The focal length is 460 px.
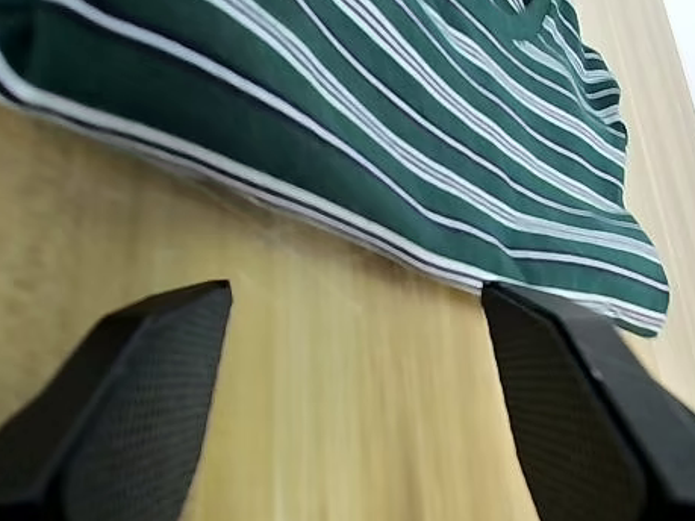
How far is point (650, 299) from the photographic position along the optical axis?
9.60 inches

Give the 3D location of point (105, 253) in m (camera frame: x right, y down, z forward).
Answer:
(-0.056, -0.002, 0.101)

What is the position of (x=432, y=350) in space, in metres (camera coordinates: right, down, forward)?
(0.030, 0.032, 0.170)

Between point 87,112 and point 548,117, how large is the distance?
0.786 ft

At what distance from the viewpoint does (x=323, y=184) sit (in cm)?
12.8

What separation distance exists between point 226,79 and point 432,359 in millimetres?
116

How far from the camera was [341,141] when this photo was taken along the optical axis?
135mm

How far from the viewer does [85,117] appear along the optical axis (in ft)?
0.32

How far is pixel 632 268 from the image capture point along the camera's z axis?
0.24 metres

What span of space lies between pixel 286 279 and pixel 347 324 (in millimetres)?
26

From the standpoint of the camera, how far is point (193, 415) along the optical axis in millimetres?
83

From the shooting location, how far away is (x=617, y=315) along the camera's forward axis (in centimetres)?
23.1

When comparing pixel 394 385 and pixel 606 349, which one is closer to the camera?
pixel 606 349

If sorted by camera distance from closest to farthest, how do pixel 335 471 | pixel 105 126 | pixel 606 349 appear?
1. pixel 606 349
2. pixel 105 126
3. pixel 335 471

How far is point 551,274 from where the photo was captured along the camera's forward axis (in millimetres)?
213

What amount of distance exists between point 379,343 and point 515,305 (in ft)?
0.23

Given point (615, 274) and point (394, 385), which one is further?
point (615, 274)

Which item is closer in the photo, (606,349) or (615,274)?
(606,349)

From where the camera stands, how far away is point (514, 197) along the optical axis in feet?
0.72

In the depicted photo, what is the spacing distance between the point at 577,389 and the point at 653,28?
2.019ft

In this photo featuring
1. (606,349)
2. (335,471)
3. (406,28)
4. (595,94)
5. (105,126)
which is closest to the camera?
(606,349)

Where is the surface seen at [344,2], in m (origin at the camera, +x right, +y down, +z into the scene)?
(-0.001, -0.090, 0.159)

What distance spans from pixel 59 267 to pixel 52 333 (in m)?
0.01
